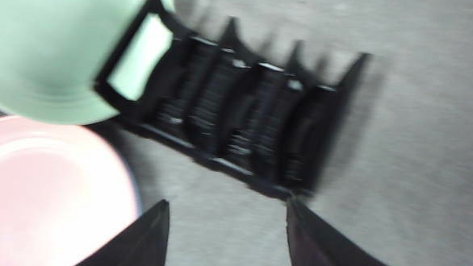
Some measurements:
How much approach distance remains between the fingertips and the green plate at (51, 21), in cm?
Roughly 20.2 centimetres.

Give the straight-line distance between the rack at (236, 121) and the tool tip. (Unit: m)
My estimate: 0.205 metres.

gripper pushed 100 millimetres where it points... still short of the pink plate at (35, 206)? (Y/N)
Y

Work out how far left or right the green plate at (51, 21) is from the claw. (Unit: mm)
142 millimetres to the left to line up with the green plate at (51, 21).

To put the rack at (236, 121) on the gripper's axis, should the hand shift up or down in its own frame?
In the tool frame, pointing straight at the rack at (236, 121) requires the gripper to move down.

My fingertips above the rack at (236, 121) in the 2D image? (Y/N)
N.

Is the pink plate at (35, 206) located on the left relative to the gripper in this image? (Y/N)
Y

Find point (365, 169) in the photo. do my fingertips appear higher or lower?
The fingertips are lower in the photo.

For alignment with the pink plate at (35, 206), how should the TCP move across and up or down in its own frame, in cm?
The alignment correction needed for the pink plate at (35, 206) in the gripper's own frame is 17.1 centimetres to the left and 11.6 centimetres down.

